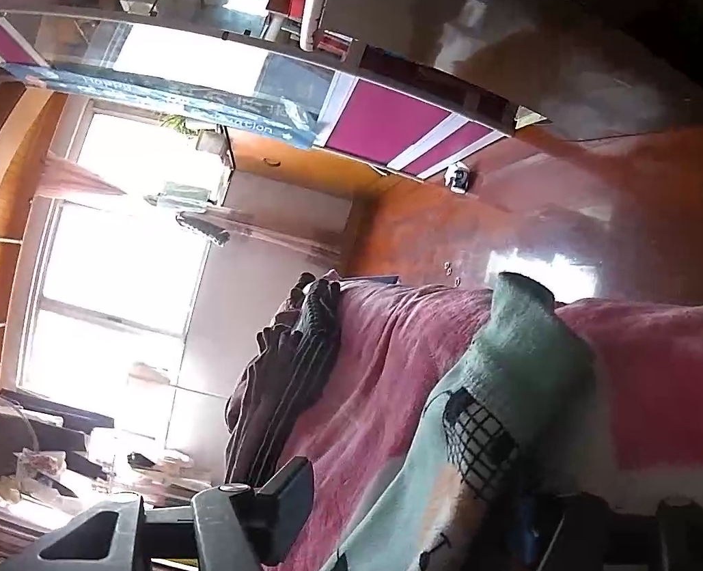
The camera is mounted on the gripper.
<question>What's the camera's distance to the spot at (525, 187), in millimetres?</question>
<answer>I'd say 1284 mm.</answer>
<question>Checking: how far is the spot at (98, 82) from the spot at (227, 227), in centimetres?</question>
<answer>Just about 176.3 cm.</answer>
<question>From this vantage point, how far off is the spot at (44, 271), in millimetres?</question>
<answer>The depth is 3312 mm.</answer>
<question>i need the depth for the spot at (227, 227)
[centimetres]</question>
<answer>Close to 350.1 cm.</answer>
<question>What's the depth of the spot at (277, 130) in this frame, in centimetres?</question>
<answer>206.1 cm or so.</answer>
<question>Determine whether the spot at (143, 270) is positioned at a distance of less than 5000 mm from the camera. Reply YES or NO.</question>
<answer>YES</answer>
